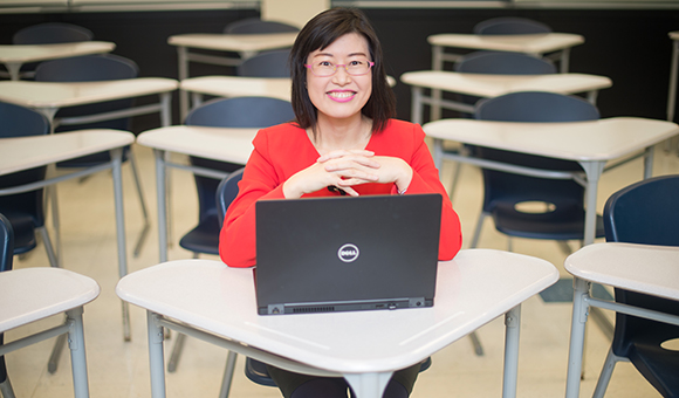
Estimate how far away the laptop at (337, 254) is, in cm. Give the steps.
Edge pixels: (256, 258), (438, 250)
Real span ≈ 30.4 cm
Span in pixels = √((438 − 256)² + (258 − 250)²) = 182 px
Focal length ≈ 660 px
Distance = focal length × real span ÷ span in pixels = 660 × 30.4 ÷ 182 = 110.2 cm
